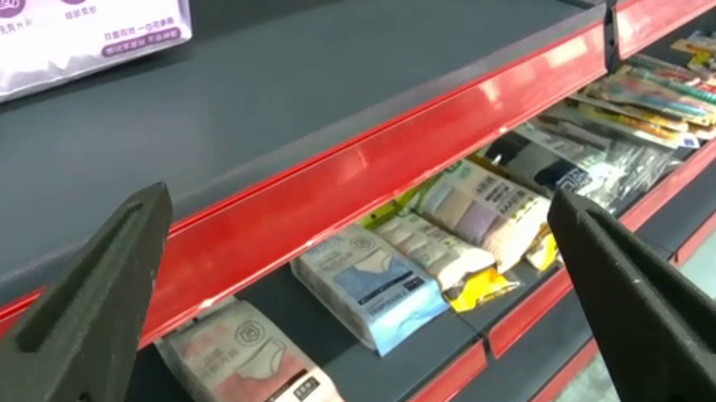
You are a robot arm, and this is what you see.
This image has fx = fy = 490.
> depth of point (538, 209)
approximately 726 mm
> Is the gap between the camera and point (166, 371) smaller than 300 mm? Write 1 for yes and 0 for no.
0
> What distance separates point (652, 153) from the camera?
approximately 910 mm
> Can you estimate how far point (652, 153) is from point (538, 209)?
approximately 336 mm
> Please tell me whether point (359, 387) or point (398, 235) is farther from the camera.
point (398, 235)
